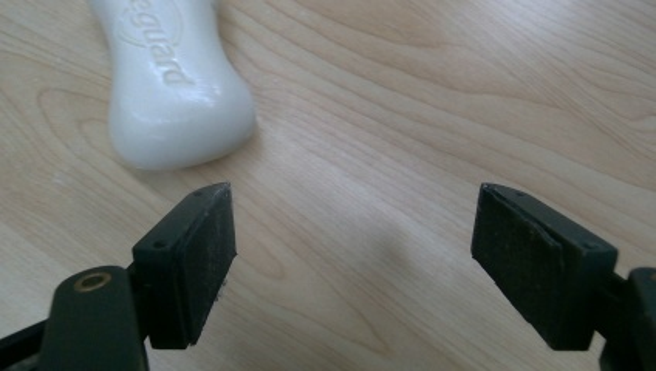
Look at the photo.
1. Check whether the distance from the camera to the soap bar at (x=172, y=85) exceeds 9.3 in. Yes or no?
no
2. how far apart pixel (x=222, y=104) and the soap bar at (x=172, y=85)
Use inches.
approx. 0.7 in
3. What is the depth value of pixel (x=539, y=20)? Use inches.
approx. 6.4 in
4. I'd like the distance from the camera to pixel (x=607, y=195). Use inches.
approx. 5.8 in
